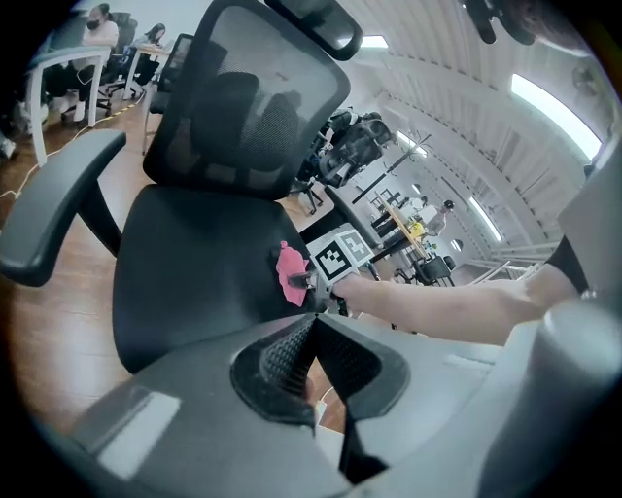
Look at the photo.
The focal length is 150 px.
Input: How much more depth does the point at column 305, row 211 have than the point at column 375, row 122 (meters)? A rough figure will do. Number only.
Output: 0.70
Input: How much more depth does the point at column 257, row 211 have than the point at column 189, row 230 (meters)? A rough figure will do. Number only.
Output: 0.18
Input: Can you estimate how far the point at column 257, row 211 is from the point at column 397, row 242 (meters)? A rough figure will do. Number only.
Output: 1.85
